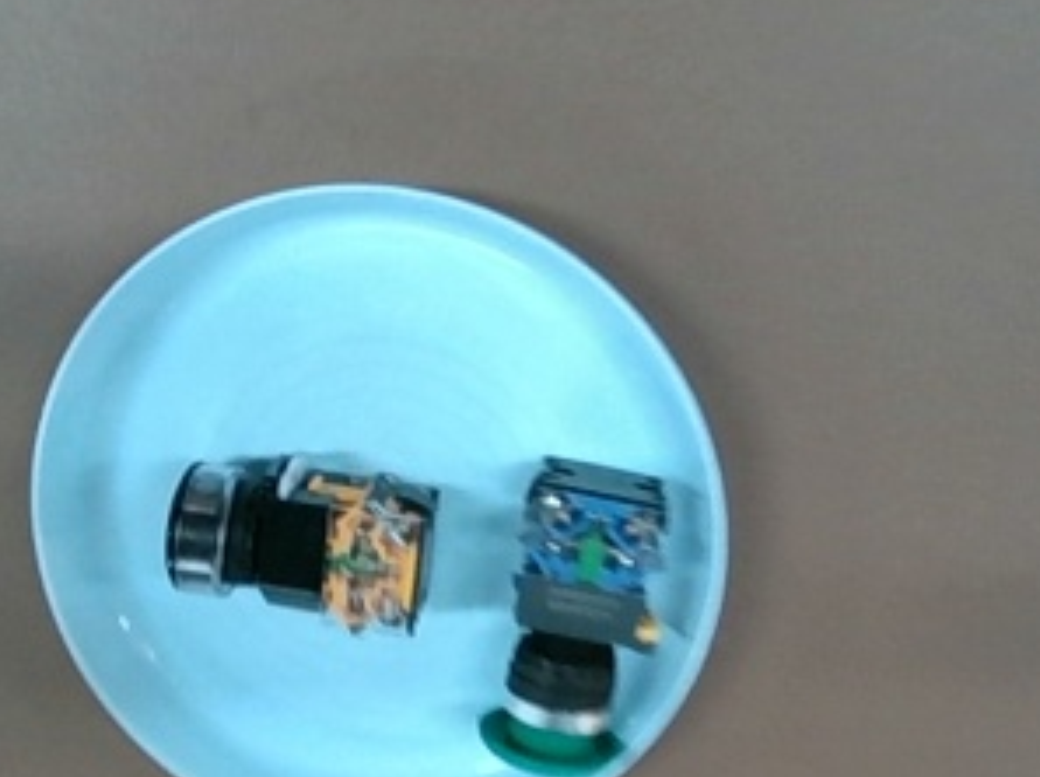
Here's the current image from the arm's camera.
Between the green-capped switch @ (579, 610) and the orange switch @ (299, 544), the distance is 7 cm.
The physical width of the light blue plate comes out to 18 cm.
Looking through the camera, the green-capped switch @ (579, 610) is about 34 cm away.
